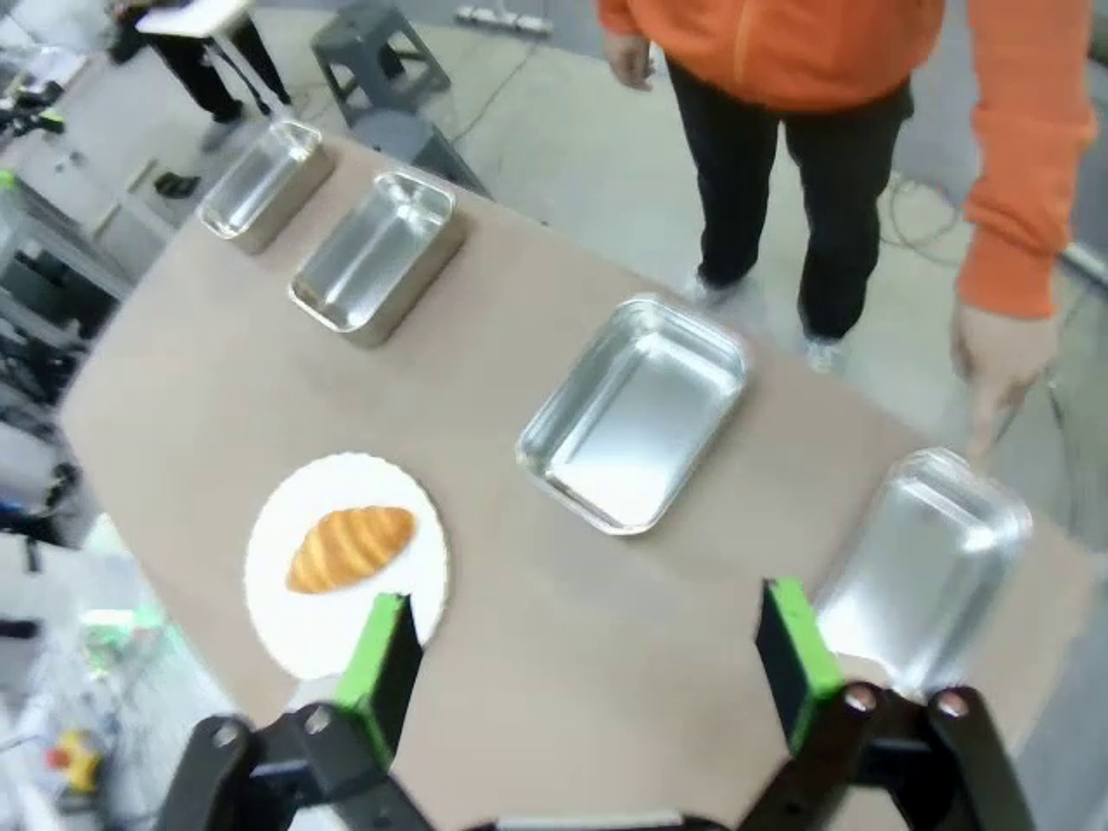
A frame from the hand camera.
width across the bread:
6.6 cm
